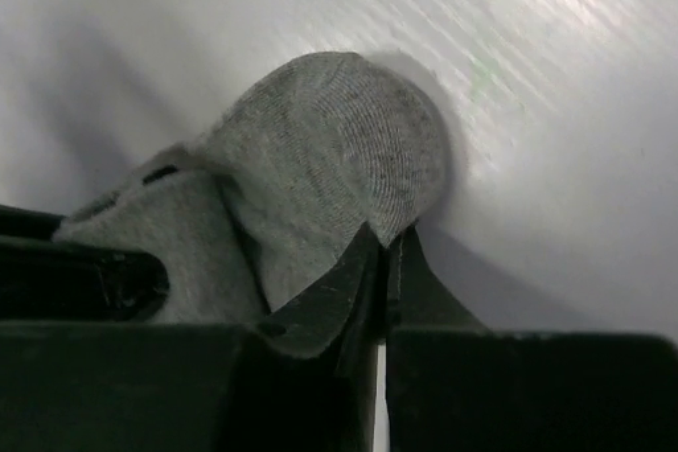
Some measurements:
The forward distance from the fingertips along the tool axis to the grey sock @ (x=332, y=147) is 8 mm.
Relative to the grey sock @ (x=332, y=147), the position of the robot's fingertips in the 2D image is lower.
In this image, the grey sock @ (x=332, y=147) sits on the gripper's left.
